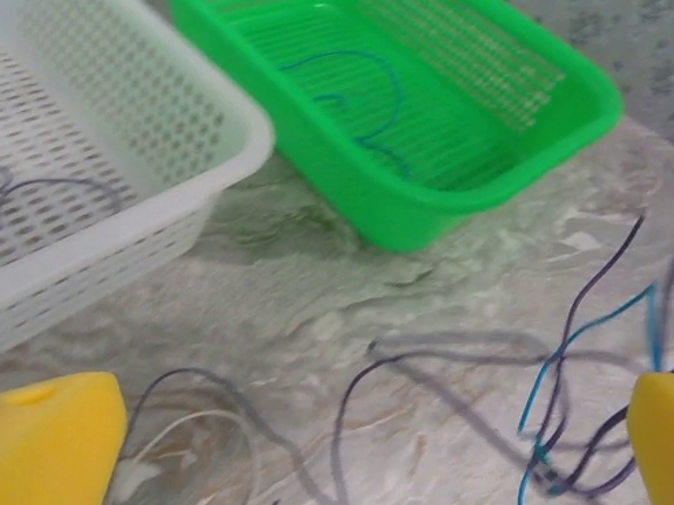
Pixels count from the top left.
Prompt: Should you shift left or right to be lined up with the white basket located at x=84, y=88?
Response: left

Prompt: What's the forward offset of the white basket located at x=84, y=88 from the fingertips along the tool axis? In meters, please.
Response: 0.325

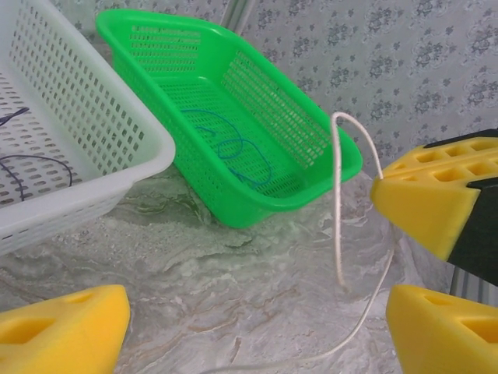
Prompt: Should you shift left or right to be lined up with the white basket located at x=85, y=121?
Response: left

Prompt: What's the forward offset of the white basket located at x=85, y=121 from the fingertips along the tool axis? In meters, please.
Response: 0.256

